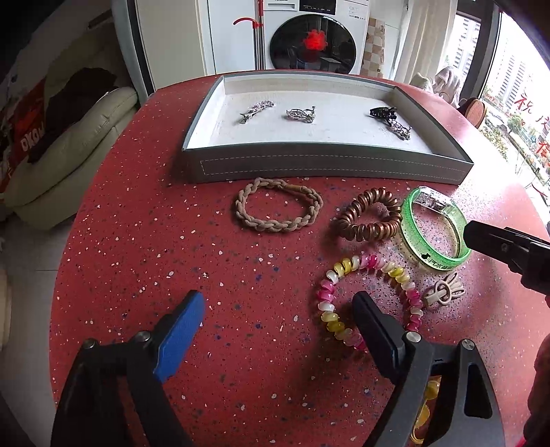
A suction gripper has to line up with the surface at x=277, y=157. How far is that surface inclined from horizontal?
89 degrees

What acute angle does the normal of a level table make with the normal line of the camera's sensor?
34 degrees

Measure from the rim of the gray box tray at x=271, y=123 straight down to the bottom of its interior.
3.2 cm

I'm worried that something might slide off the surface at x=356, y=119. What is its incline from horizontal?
1 degree

